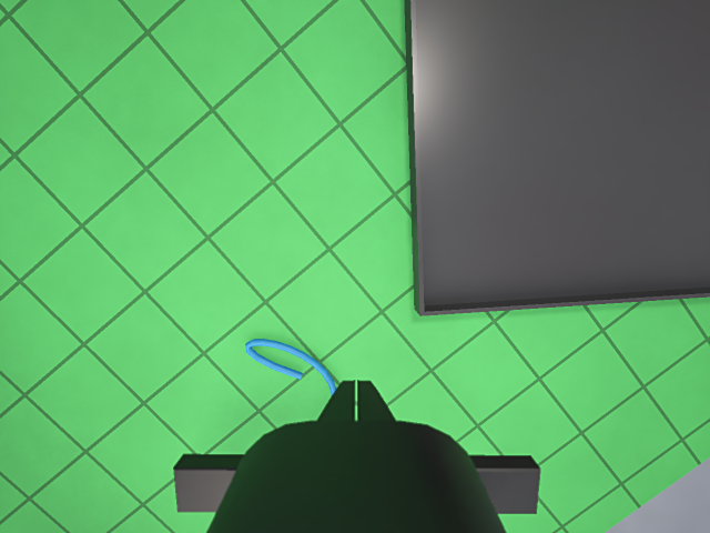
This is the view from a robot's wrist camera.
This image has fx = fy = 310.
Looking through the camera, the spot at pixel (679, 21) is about 0.189m away.
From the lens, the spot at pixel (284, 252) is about 0.202m away.
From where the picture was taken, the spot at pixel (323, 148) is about 0.194m away.
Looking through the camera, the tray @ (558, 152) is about 0.197m away.
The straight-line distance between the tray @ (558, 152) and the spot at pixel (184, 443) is 0.318m.
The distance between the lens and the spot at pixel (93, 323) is 0.204m.
